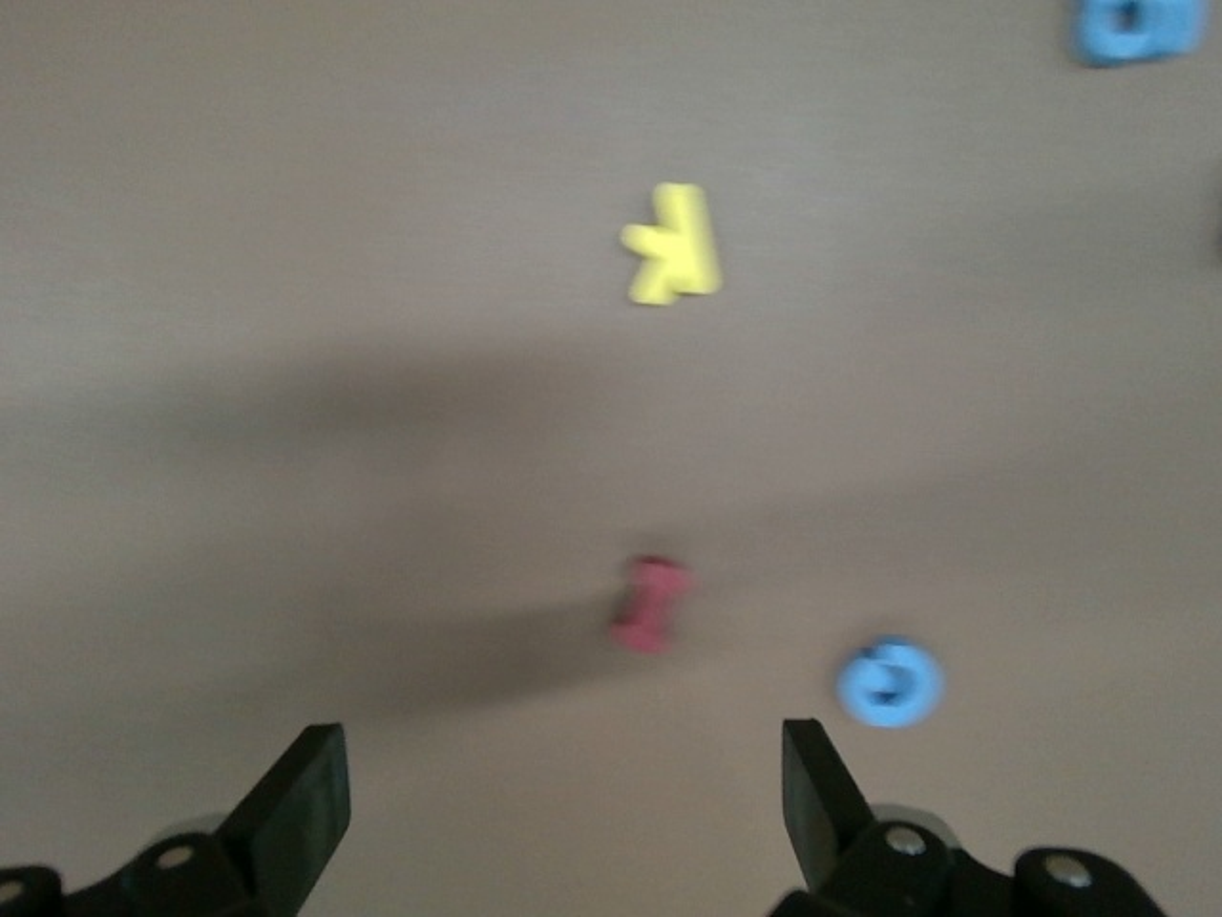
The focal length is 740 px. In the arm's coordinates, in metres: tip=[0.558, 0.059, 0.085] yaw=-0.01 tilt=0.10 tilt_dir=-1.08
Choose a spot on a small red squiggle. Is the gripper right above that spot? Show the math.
Small red squiggle: at (650, 602)
Where the gripper would land: (568, 581)
Offset right in the picture ≈ 0.028 m
Offset up in the picture ≈ -0.008 m
Picture right, in the arm's axes = (cos(yaw), sin(yaw)) = (cos(-0.01), sin(-0.01)) = (1.000, -0.010)
Picture up, in the arm's axes = (-sin(yaw), cos(yaw)) = (0.010, 1.000)
Move = offset right × picture right + offset up × picture up = 0.028 × (1.000, -0.010) + (-0.008) × (0.010, 1.000) = (0.028, -0.008) m
Goal = tip + move = (0.558, 0.059) + (0.028, -0.008) = (0.586, 0.051) m
Distance to move = √(0.028² + (-0.008)²) = 0.029 m
Lined up (within 0.02 m)? 0.029 ≥ 0.02, so no
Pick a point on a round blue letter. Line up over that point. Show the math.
Round blue letter: at (890, 682)
Where the gripper would land: (568, 581)
Offset right in the picture ≈ 0.116 m
Offset up in the picture ≈ -0.043 m
Picture right, in the arm's axes = (cos(yaw), sin(yaw)) = (cos(-0.01), sin(-0.01)) = (1.000, -0.010)
Picture up, in the arm's axes = (-sin(yaw), cos(yaw)) = (0.010, 1.000)
Move = offset right × picture right + offset up × picture up = 0.116 × (1.000, -0.010) + (-0.043) × (0.010, 1.000) = (0.116, -0.044) m
Goal = tip + move = (0.558, 0.059) + (0.116, -0.044) = (0.674, 0.015) m
Distance to move = √(0.116² + (-0.044)²) = 0.124 m
Already lined up (within 0.02 m)? 0.124 ≥ 0.02, so no
